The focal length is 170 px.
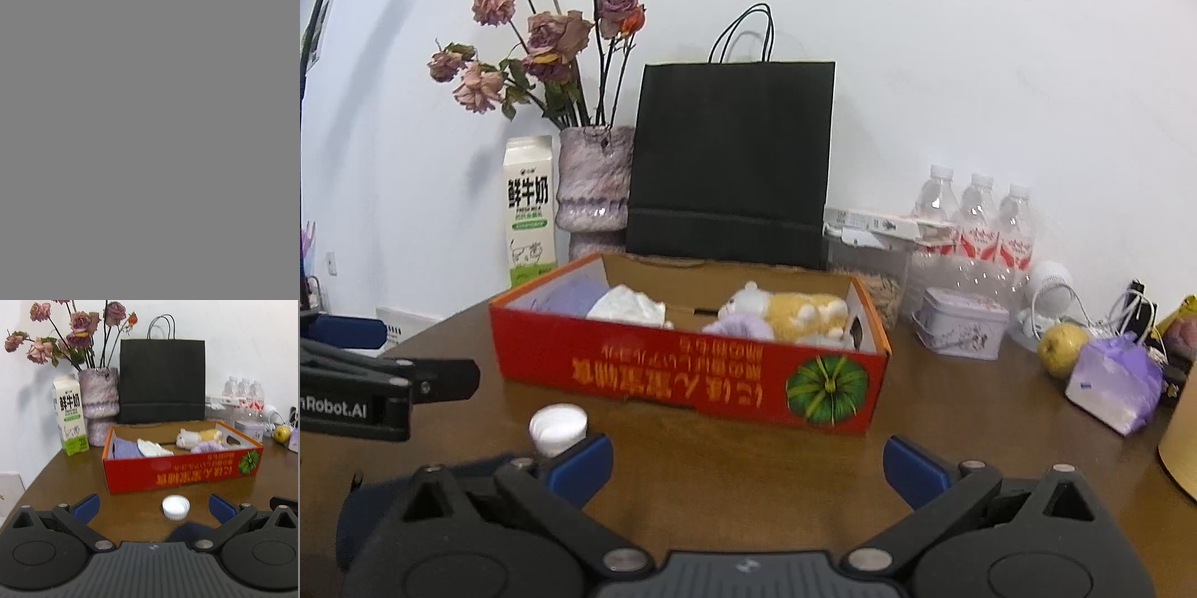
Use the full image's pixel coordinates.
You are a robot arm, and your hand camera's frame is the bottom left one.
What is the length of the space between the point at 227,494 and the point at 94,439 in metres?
0.41

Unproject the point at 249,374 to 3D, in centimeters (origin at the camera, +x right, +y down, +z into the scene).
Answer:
(40.8, -31.0, 56.3)

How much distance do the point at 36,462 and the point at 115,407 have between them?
475mm

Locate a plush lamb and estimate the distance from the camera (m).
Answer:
(198, 436), 0.437 m

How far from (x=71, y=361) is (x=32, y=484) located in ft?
1.13

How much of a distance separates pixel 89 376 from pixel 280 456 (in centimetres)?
61.4

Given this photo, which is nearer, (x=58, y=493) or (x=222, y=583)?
(x=222, y=583)

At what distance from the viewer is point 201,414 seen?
501 mm

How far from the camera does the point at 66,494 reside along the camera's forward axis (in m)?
0.30

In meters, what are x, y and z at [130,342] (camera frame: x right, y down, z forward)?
(-0.055, -0.308, 0.424)

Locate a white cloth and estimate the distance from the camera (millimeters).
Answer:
(153, 447), 376 millimeters

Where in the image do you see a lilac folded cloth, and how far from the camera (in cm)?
(125,449), 36.5 cm

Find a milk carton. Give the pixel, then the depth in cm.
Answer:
[69, 414], 43.5 cm

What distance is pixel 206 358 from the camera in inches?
21.33

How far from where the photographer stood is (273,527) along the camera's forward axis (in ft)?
0.19

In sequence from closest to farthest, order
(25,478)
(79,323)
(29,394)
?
1. (79,323)
2. (29,394)
3. (25,478)

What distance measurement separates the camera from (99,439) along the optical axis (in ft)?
1.68

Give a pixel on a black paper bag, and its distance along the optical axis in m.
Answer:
(162, 380), 0.466 m

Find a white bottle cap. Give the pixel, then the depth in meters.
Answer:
(175, 507), 0.238 meters

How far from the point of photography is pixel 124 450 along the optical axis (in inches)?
14.20

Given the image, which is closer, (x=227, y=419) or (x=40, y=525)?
(x=40, y=525)

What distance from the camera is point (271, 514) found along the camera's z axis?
0.237ft

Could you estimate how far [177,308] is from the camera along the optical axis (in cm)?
46.0
